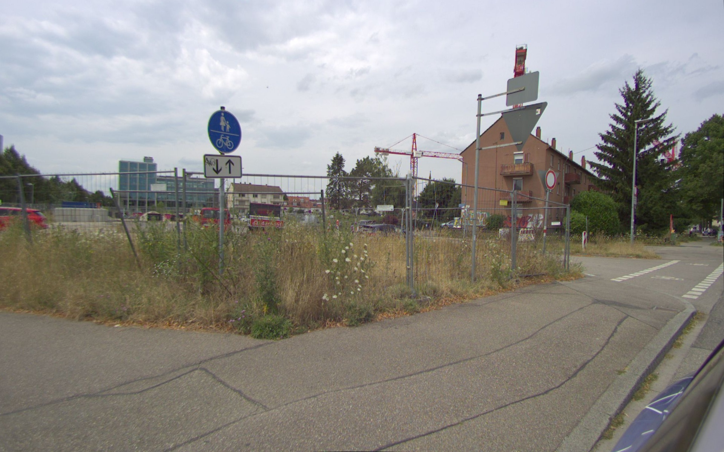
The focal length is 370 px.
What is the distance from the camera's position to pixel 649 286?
9.14 meters

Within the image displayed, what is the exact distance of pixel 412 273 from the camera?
6100 millimetres

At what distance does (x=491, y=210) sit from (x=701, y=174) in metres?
29.9

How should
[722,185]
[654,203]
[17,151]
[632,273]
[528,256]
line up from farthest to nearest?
[17,151] → [722,185] → [654,203] → [632,273] → [528,256]

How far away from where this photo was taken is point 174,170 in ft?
18.3

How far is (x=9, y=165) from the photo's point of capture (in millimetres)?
65039

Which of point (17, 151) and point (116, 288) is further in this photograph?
point (17, 151)

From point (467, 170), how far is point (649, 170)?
63.2 ft

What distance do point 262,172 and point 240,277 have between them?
163cm

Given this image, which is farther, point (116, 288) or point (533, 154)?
point (533, 154)

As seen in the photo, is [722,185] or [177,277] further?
[722,185]

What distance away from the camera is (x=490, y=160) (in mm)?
42989

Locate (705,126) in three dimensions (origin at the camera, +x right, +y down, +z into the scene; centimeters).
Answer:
(5293, -1387, 5686)

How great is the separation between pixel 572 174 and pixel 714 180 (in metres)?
17.6

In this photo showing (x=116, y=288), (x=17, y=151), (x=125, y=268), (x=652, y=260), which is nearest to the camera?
(x=116, y=288)

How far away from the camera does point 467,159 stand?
44752 millimetres

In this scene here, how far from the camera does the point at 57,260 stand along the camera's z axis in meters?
5.93

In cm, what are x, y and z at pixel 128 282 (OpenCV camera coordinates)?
(-336, 86, 549)

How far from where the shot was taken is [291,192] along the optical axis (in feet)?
19.3

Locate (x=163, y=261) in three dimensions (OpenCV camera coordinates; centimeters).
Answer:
(-307, 61, 593)

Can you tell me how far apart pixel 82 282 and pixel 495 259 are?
7.32m

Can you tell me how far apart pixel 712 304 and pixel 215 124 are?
961cm

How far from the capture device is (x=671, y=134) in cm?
4174
